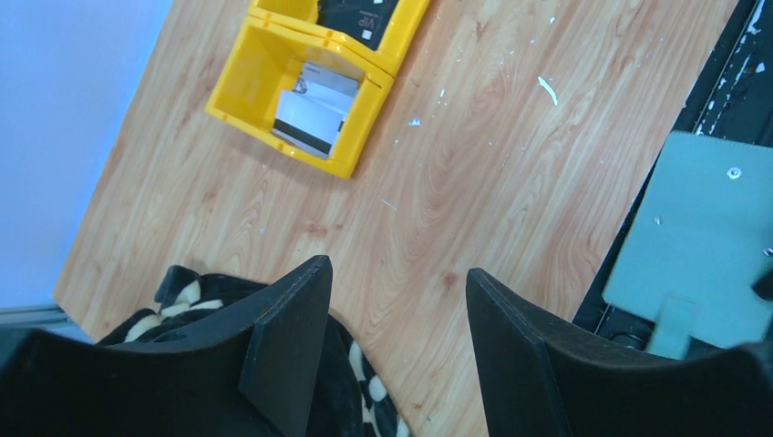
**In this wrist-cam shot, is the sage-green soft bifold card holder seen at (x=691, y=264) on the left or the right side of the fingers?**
right

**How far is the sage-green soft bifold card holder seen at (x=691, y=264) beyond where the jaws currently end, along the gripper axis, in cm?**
9.7cm

